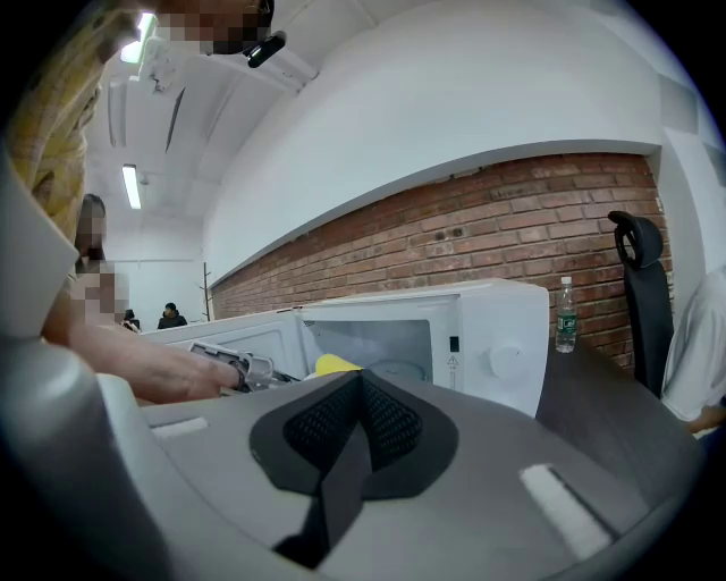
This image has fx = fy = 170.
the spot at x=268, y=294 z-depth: 1425 mm
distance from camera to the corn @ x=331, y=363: 294 mm
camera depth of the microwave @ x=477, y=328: 171 mm
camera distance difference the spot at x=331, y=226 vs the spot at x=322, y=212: 143 mm
